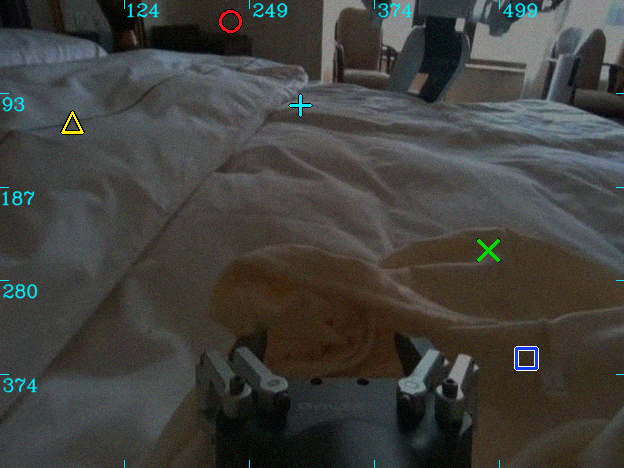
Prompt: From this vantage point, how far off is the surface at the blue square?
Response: 23.7 centimetres

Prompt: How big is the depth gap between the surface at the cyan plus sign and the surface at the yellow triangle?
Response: 41.7 centimetres

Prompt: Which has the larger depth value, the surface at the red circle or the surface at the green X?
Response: the surface at the red circle

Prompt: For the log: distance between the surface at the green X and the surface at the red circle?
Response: 299.8 centimetres

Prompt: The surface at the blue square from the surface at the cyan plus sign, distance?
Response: 70.4 centimetres

